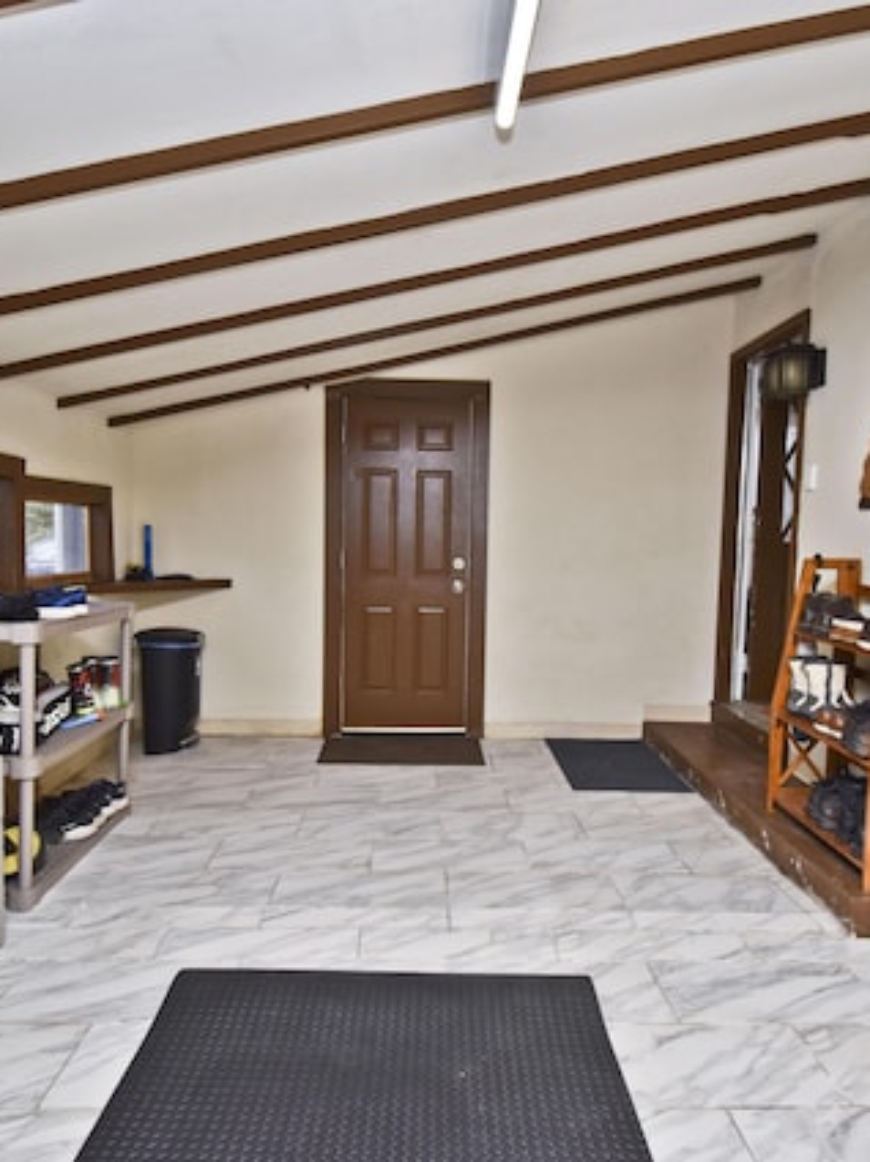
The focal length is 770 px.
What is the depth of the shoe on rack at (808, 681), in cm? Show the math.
Endpoints: (810, 655), (807, 715)
Physical size ≈ 23.5 cm
Size in the image = √((810 − 807)² + (715 − 655)²) = 60 px
Distance from the camera = focal length × physical size ÷ size in the image = 770 × 23.5 ÷ 60 = 301.6 cm
